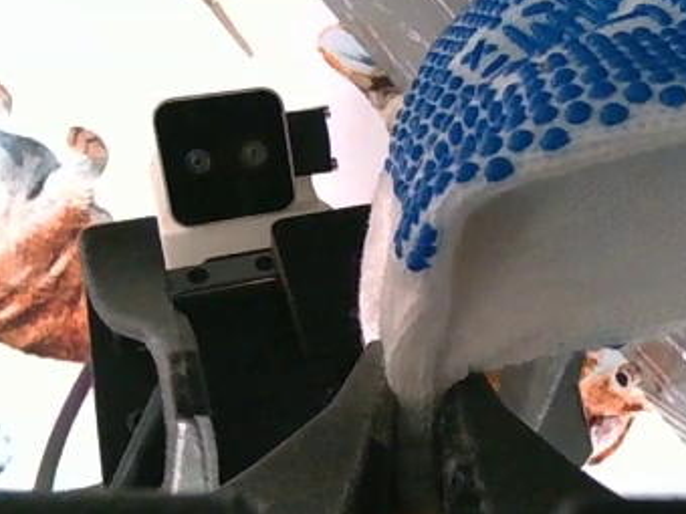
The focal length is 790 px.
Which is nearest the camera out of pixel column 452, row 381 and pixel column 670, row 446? pixel column 452, row 381
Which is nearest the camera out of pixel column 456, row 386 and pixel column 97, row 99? pixel column 456, row 386
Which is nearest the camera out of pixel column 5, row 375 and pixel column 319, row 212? pixel column 319, row 212
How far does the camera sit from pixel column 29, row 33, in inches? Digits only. 30.7
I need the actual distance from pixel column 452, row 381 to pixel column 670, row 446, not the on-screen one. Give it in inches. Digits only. 30.3
